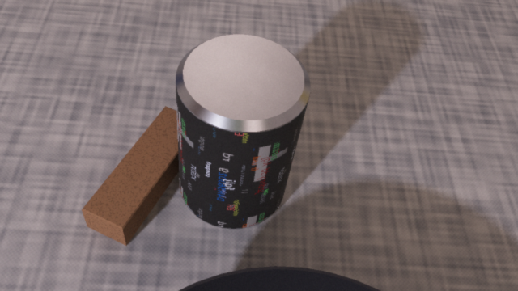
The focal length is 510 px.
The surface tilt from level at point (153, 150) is 0°.
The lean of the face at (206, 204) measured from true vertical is 0°.
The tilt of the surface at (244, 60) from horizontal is 0°.
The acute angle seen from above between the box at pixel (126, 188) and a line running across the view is 65°.
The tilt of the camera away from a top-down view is 38°.
